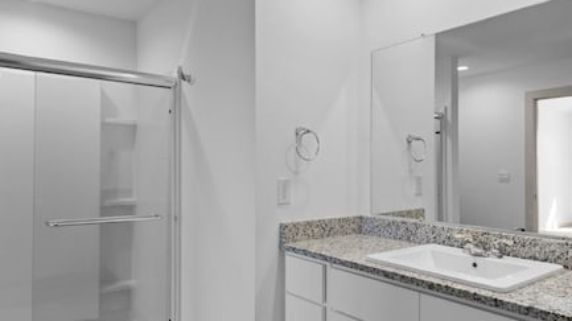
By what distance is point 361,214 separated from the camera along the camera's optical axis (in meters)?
2.50

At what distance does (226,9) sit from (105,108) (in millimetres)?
989

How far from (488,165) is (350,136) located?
0.75 metres

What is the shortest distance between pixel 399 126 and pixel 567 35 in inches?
33.3

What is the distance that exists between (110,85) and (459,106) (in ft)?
6.62

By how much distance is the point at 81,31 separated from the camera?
3.44 metres

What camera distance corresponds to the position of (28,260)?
258 centimetres

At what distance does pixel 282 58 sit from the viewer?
2171mm

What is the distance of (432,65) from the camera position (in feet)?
7.22

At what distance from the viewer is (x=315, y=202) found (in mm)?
2297

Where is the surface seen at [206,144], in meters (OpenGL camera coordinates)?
(-0.47, 0.09, -2.48)

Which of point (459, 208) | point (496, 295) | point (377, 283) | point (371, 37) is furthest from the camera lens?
point (371, 37)

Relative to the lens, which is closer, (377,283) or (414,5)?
(377,283)

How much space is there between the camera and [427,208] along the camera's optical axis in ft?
7.21

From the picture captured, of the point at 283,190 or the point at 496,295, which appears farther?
the point at 283,190

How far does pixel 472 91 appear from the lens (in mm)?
2091

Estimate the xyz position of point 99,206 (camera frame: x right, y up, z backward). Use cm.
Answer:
(-116, -29, -260)

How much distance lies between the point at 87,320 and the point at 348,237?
66.5 inches

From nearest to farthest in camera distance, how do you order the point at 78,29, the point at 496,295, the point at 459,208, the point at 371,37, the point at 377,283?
the point at 496,295 → the point at 377,283 → the point at 459,208 → the point at 371,37 → the point at 78,29

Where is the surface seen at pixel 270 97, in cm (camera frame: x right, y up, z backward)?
(-8, 32, -212)

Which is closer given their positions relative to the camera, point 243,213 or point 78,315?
point 243,213

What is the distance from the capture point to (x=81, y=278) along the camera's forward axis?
101 inches

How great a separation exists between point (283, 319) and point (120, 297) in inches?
46.2
